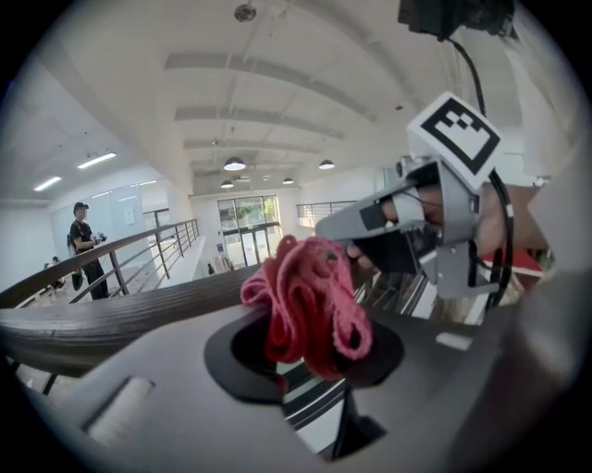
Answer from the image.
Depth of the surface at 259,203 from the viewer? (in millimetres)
I'd say 7879 mm.
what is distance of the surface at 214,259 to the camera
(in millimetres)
I'd estimate 6264 mm.
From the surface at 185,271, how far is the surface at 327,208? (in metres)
roughly 6.031 m
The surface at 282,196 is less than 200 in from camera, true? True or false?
false
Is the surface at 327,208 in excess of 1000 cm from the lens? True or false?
false
